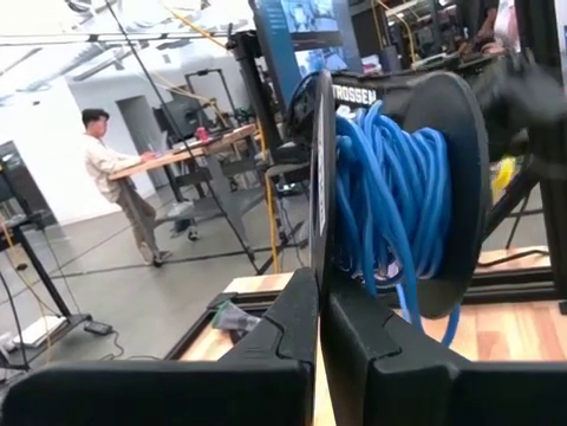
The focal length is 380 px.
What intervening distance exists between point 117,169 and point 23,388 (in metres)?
3.534

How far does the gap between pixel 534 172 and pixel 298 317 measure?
61.2 cm

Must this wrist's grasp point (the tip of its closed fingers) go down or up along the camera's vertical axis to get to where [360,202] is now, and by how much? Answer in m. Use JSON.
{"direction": "up", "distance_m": 0.023}

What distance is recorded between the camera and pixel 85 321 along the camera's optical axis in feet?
9.138

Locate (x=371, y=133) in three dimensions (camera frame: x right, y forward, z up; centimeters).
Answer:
(2.6, 11.2, 2.3)

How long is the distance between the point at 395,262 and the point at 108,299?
3.567 m

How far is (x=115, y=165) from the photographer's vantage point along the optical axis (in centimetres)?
327.2

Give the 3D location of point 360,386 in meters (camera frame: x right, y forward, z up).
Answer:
(0.014, 0.067, -0.031)

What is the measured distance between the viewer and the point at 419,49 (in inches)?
131.38

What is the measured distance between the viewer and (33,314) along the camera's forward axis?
2954 mm

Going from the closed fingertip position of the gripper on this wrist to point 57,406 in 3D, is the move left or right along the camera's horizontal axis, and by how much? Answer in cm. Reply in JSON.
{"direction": "left", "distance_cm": 3.2}

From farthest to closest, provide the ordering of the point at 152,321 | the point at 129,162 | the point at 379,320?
1. the point at 129,162
2. the point at 152,321
3. the point at 379,320

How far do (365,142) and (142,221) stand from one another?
140.28 inches

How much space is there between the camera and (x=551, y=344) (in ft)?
1.777

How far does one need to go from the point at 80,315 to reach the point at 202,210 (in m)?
1.311

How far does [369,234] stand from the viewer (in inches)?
4.16

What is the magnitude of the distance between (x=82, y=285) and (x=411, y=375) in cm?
426.6

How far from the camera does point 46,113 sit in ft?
16.376

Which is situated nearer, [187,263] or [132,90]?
[187,263]

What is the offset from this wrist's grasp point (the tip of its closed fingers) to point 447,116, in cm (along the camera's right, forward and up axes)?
(3.9, 0.7, 5.0)

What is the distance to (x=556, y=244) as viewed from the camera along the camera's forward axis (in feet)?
1.903

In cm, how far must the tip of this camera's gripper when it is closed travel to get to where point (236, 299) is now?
87.7

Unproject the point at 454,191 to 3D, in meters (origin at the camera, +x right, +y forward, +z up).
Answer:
(0.050, 0.110, 0.006)

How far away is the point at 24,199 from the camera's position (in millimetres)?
2457

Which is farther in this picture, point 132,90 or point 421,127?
point 132,90

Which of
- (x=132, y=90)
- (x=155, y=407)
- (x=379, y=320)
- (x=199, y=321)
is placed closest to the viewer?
(x=155, y=407)

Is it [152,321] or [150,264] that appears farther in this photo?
[150,264]
